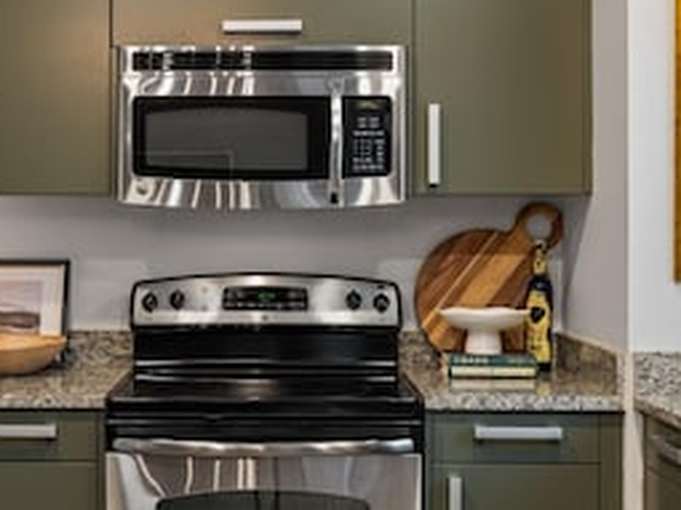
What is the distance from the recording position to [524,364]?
300 cm

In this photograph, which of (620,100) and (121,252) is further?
(121,252)

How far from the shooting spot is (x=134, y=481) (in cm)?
273

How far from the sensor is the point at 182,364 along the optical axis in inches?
128

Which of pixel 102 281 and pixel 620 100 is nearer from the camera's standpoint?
pixel 620 100

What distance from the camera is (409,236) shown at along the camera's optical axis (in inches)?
136

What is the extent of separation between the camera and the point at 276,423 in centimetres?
275

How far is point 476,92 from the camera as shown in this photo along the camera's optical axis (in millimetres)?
3142

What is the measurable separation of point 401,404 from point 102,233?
112cm

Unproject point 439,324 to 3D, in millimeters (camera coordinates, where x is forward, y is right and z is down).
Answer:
(3400, 276, 196)

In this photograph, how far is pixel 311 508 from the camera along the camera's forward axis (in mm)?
2772

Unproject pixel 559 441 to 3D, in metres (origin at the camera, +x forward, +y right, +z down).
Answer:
(2.82, 0.50, 0.43)

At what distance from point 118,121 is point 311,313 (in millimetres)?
751

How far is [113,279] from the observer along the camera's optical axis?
3.41 m

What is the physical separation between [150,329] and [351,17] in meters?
1.01

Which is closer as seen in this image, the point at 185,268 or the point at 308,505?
the point at 308,505

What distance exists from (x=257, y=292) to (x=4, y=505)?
91 centimetres

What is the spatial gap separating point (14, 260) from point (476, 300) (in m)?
1.33

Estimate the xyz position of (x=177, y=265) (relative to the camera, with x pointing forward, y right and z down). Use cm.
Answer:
(341, -47, 3)

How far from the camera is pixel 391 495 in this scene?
276cm

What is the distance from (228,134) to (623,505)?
1.33 metres
